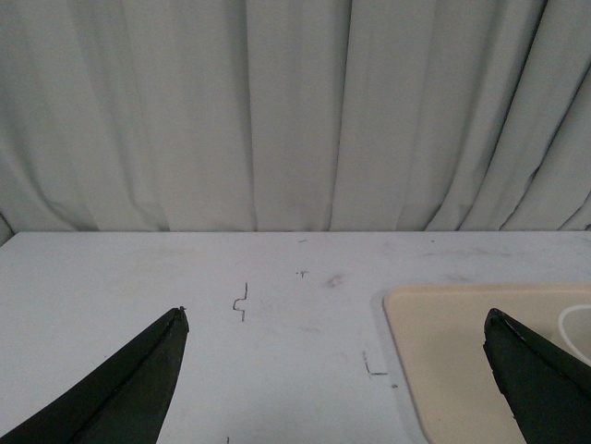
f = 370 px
How far away does the spot at pixel (111, 334) sit from the point where this was shot, in millimeters? -> That's 424 mm.
How far is the spot at pixel (121, 62) from where the picture was taken, in millimeters? -> Roughly 449 mm.
How far back from the lens is the spot at pixel (154, 114), in millimeters? -> Looks like 470 mm.
what is distance of the spot at pixel (277, 297) to the camera
(in millimeters) -> 479 mm.
